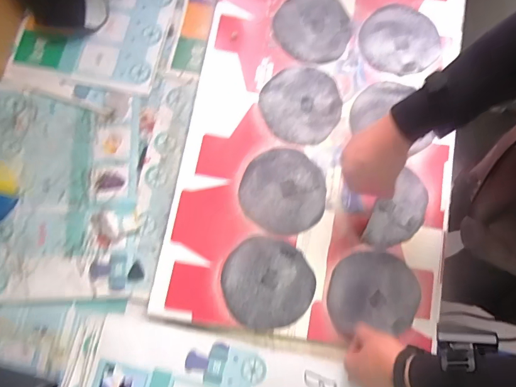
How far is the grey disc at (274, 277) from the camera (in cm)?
61.8
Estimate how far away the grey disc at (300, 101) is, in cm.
68.0
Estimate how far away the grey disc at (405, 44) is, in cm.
70.7
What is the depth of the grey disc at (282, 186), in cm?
65.0
